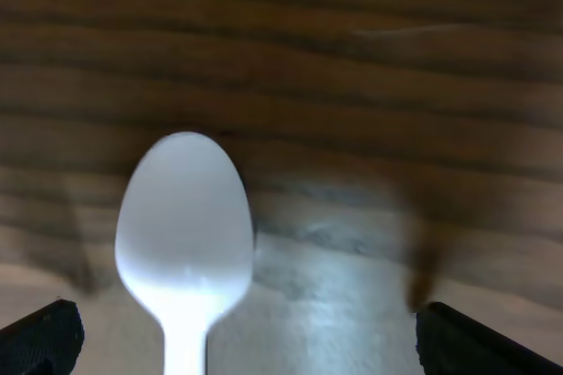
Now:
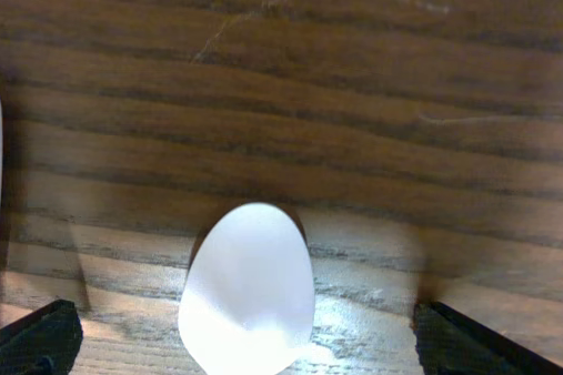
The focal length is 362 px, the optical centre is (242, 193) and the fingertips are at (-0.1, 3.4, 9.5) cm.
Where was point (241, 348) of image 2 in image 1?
[185, 289]
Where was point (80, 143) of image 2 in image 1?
out of view
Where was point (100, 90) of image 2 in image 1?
[5, 15]
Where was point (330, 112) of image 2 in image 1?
[251, 29]
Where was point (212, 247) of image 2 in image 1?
[140, 187]
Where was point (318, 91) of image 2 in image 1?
[234, 4]
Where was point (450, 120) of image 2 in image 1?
[383, 32]
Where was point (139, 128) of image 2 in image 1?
[55, 55]
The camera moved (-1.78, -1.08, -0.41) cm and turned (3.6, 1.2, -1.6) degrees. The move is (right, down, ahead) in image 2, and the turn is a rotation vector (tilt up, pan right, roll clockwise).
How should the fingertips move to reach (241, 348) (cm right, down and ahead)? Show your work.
In image 1: (185, 289)
Lens distortion: small
With the camera's turn undone = (185, 289) rotated by (-3.6, -1.2, 1.6) degrees = (173, 312)
Disparity in x = 173 - 241 = -68 px
Pixels from centre = 173 - 242 = -69 px
Depth = (focal length * move right - pixels from centre * move ahead) / disparity = (362 * (-1.78) - (-69) * (-0.41)) / (-68) = (-644.36 - 28.29) / (-68) = -672.65 / (-68) = 9.9 cm
Right of the camera = (x - centre x) * depth / focal length = (241 - 242) * 9.9 / 362 = 0.0 cm
Down from the camera = (y - centre y) * depth / focal length = (348 - 193) * 9.9 / 362 = 4.2 cm
Offset = (right, down, depth) - fingertips = (0.0, 4.2, 9.9) - (-0.1, 3.4, 9.5) = (0.1, 0.8, 0.4) cm
Between the fingers? yes
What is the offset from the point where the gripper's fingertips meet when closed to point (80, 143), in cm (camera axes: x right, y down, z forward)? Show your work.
In image 1: out of view, so can't triangulate
Depth ≈ 8.3 cm
Right of the camera = (x - centre x) * depth / focal length = (80 - 242) * 8.3 / 362 = -3.7 cm
Down from the camera = (y - centre y) * depth / focal length = (143 - 193) * 8.3 / 362 = -1.1 cm
Offset = (right, down, depth) - fingertips = (-3.7, -1.1, 8.3) - (-0.1, 3.4, 9.5) = (-3.6, -4.5, -1.2) cm
Between the fingers? no
